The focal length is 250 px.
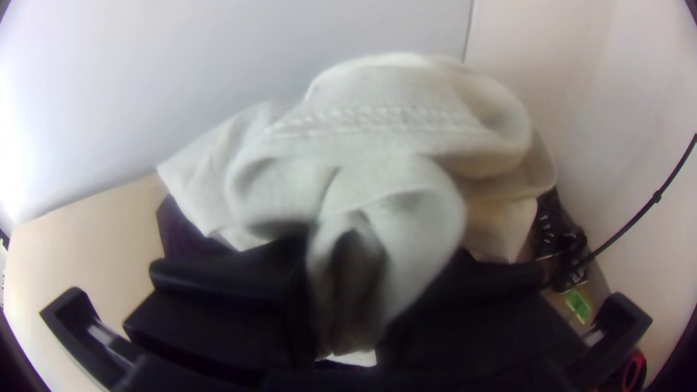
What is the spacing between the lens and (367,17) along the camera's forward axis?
1.181 ft

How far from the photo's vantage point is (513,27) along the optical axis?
419 mm

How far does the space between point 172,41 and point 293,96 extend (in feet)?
0.785

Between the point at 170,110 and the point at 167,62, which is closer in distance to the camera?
the point at 167,62

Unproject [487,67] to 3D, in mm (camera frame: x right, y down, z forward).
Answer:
(328, -234, 493)

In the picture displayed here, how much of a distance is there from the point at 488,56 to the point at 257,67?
19.31 inches

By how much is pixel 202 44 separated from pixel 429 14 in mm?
393

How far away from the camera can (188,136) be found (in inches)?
15.81

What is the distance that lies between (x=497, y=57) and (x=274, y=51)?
0.489 meters

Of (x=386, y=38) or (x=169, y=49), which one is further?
(x=386, y=38)

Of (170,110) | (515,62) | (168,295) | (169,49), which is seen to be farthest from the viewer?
(515,62)

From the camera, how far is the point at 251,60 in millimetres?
351

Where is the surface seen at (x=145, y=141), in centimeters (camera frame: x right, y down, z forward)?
(-40.1, -5.0, 36.9)

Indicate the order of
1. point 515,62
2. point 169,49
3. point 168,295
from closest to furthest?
point 168,295
point 169,49
point 515,62

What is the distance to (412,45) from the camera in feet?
1.384

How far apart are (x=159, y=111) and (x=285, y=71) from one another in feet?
0.804

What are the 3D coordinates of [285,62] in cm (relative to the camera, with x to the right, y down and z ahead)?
(-10.4, -17.0, 37.6)

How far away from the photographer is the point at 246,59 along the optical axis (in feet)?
1.141

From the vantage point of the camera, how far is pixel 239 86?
14.77 inches

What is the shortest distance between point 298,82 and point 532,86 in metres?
0.577

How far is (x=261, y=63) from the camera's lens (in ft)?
1.185

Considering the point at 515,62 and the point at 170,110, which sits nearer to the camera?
the point at 170,110

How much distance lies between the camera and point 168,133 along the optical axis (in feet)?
1.247
